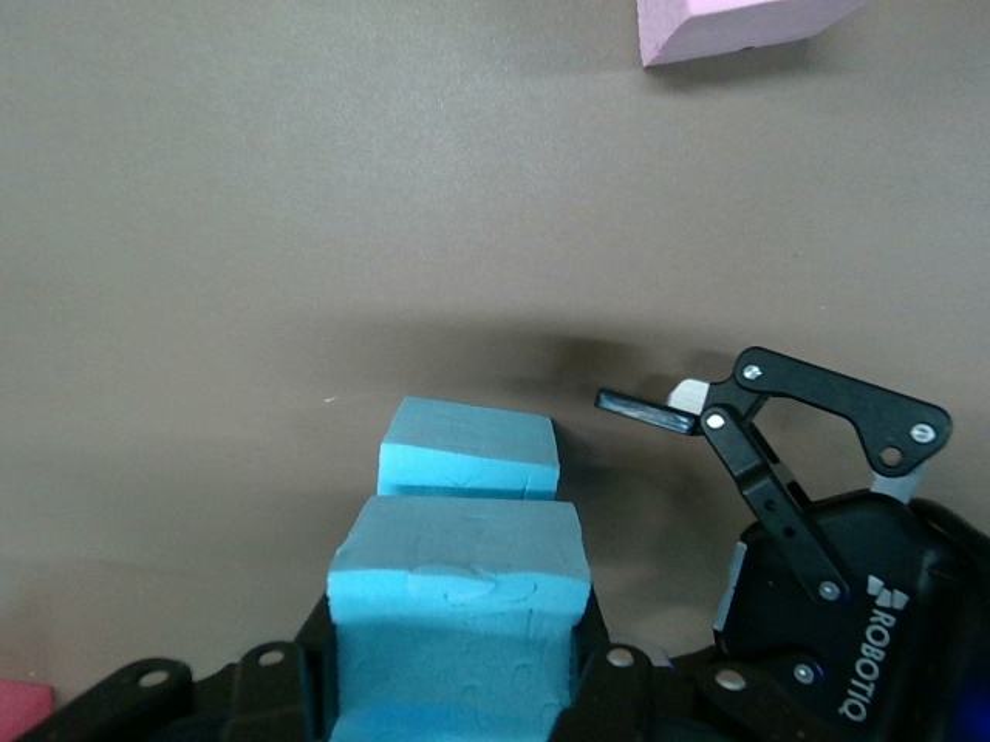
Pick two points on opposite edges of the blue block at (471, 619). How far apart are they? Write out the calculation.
Actual size: about 5.4 cm
Opposite edges: (333, 619), (579, 619)
Size in pixels = 579 - 333 = 246 px
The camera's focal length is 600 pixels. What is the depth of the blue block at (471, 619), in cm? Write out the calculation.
Depth = focal length * actual size / size in pixels = 600 * 5.4 / 246 = 13.2 cm
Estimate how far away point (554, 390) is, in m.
0.257
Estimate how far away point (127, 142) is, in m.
0.230
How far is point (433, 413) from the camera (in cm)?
23.2
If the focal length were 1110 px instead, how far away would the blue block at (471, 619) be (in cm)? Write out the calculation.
Depth = focal length * actual size / size in pixels = 1110 * 5.4 / 246 = 24.4 cm
